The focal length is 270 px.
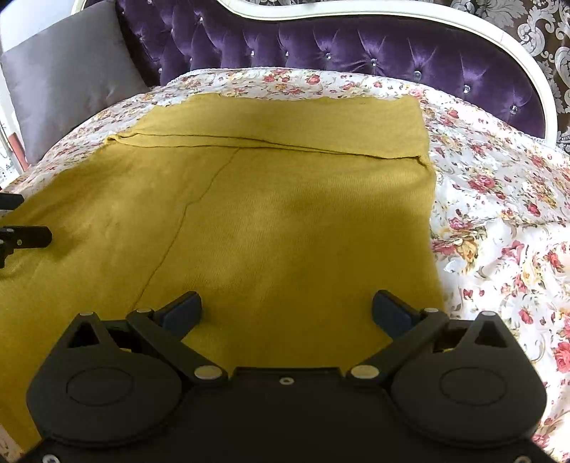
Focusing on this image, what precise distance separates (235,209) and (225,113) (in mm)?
190

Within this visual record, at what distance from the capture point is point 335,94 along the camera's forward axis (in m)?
0.387

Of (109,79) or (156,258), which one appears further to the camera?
(109,79)

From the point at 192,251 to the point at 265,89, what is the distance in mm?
343

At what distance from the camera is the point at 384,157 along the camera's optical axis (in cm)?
23.0

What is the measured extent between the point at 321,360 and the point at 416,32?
52.3cm

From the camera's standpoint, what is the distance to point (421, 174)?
21.3cm

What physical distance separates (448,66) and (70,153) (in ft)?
2.314

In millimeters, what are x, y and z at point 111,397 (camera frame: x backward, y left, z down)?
(-40, 38, 35)

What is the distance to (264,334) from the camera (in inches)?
5.51

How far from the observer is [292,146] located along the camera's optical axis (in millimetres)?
256

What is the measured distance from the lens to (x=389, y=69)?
40.1cm

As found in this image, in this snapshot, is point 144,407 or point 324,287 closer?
point 144,407

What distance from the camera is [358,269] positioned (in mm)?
160

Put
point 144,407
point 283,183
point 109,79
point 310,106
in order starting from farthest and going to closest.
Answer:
point 109,79, point 310,106, point 283,183, point 144,407

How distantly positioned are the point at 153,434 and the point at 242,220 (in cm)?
17.0

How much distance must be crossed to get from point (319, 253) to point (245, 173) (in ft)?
0.357

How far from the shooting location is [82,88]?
1.355 ft

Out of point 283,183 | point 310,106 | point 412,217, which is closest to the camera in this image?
point 412,217

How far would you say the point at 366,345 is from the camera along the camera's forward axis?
0.126m

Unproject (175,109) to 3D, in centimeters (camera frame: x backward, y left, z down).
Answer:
(-36.0, 17.8, -19.6)

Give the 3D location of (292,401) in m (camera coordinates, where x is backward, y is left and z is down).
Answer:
(-0.048, -0.001, 0.035)

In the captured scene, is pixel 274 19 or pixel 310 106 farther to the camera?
pixel 274 19
